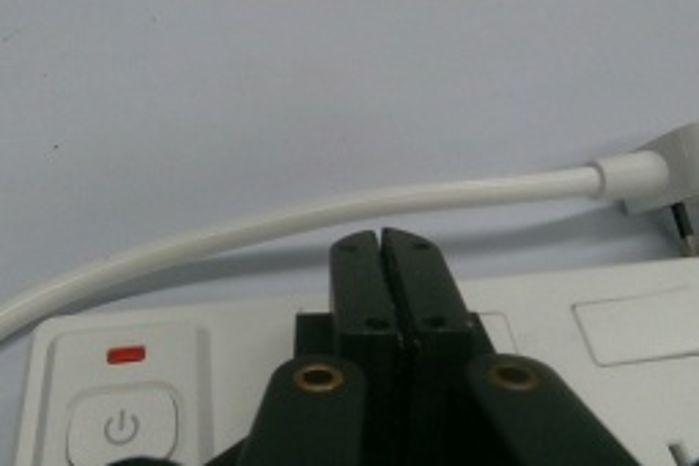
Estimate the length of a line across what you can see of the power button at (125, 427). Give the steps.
Actual size ≈ 1.8 cm
Opposite edges: (69, 434), (176, 422)
Apparent size = √((176 - 69)² + (434 - 422)²) = 108 px
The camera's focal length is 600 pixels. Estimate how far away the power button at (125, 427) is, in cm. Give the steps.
Distance = focal length · actual size / apparent size = 600 · 1.8 / 108 = 10.0 cm
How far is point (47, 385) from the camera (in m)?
0.108
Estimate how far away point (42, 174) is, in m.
0.167
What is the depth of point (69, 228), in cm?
15.7
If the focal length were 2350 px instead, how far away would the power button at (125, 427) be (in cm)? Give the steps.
Distance = focal length · actual size / apparent size = 2350 · 1.8 / 108 = 39.2 cm
